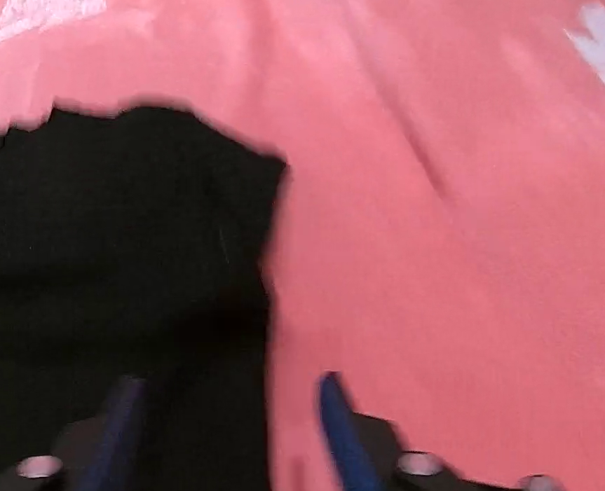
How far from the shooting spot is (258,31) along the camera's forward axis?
420mm

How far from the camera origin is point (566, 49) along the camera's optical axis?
294 millimetres

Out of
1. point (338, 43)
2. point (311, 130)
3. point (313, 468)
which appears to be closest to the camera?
point (313, 468)

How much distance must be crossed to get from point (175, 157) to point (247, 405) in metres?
0.146

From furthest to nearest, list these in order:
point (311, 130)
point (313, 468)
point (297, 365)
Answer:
point (311, 130) > point (297, 365) > point (313, 468)

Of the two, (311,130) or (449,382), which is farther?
(311,130)

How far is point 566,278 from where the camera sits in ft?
0.718

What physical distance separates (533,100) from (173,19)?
405mm

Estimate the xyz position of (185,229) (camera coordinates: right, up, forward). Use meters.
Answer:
(-0.059, 0.008, 0.212)

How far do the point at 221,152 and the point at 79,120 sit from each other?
12.0 centimetres

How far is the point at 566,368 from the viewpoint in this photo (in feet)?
0.643

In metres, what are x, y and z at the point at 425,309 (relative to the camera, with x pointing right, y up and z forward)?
(0.068, -0.034, 0.229)

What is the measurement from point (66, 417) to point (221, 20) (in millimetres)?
436

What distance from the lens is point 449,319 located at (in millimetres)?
226

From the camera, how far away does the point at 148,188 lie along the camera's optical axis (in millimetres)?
229

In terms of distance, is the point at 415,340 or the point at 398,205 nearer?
the point at 415,340

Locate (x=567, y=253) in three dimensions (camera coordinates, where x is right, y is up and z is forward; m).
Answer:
(0.161, -0.002, 0.225)

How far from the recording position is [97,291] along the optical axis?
18.6 centimetres

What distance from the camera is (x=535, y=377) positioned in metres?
0.201

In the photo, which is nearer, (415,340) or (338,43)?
(415,340)

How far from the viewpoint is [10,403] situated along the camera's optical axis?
0.491 ft

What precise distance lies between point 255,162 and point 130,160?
76 mm

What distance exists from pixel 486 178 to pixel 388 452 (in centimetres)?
22.6
